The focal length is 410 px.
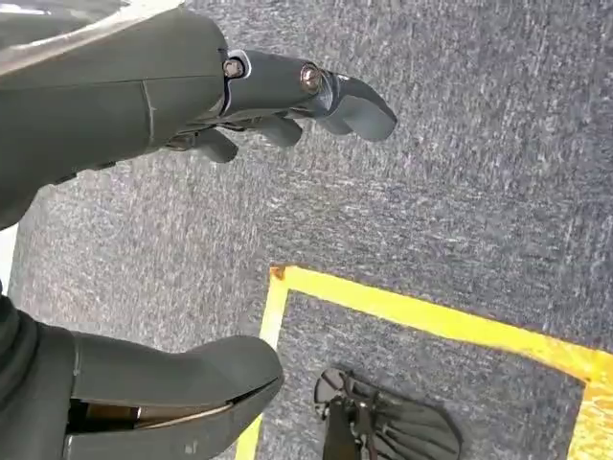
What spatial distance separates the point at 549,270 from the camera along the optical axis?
0.538 metres

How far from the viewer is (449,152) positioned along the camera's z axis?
2.004 feet

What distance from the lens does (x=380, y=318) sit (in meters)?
0.648

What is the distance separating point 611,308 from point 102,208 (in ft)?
3.601

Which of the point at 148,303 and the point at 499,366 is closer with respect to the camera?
the point at 499,366

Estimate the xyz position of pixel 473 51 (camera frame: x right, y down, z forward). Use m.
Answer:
(0.238, -0.255, 0.602)

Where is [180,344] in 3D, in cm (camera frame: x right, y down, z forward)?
(-28.2, 25.6, 89.7)

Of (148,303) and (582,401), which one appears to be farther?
(148,303)

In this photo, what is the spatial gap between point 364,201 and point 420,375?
0.277m

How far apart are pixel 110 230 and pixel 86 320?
271 millimetres

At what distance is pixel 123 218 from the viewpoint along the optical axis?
1.036 meters

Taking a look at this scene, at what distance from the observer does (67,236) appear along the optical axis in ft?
3.847

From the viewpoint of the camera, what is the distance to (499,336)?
56.1 centimetres

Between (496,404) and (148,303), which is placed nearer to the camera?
(496,404)

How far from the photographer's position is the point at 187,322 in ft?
2.914

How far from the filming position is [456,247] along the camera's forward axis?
0.597 metres

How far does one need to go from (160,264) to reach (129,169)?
0.273m
